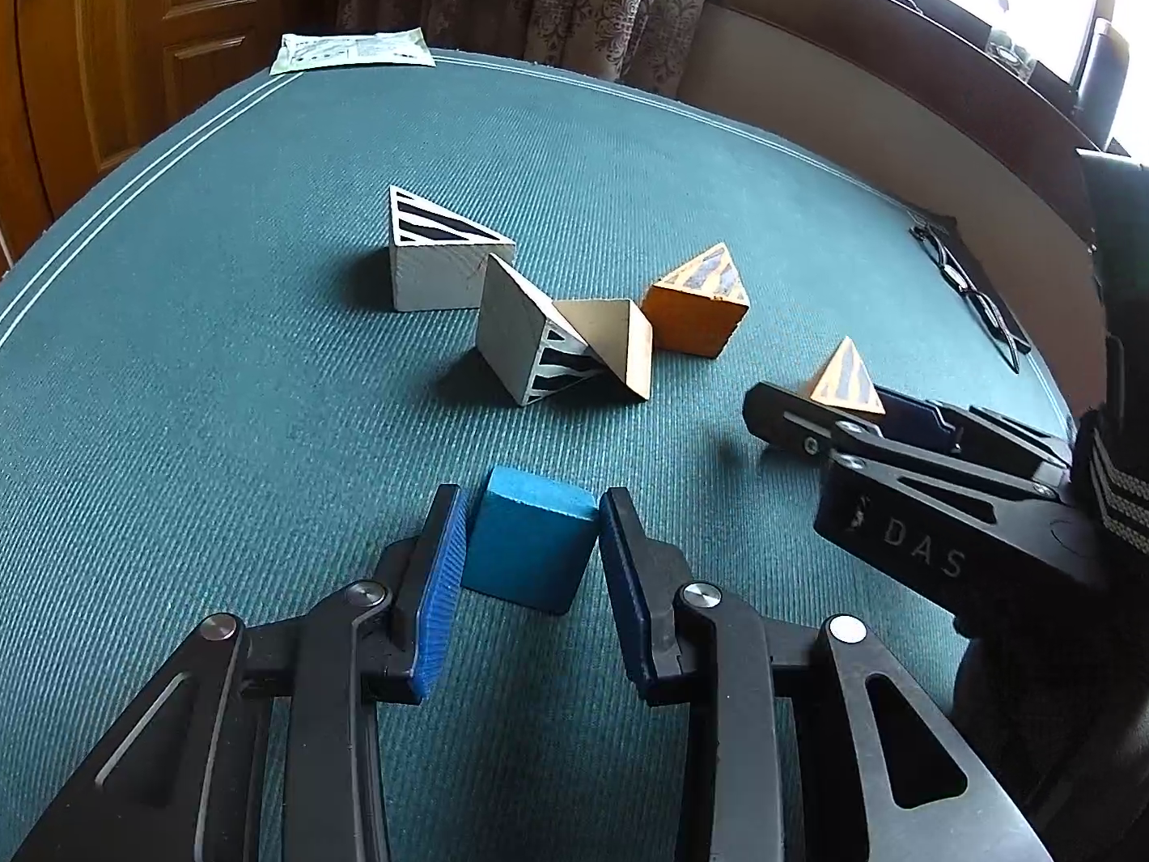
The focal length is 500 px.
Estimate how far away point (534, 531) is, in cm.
11.3
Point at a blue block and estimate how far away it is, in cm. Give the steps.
Location: (535, 528)
Edge pixels: (474, 523), (588, 557)
Size in pixels = sqrt((588 - 474)^2 + (557 - 523)^2) = 119 px
Actual size: about 2.9 cm
Distance = focal length * actual size / size in pixels = 500 * 2.9 / 119 = 12.2 cm
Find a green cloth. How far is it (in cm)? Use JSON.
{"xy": [188, 414], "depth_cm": 12.9}
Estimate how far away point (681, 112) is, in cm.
39.6
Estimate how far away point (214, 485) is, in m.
0.117
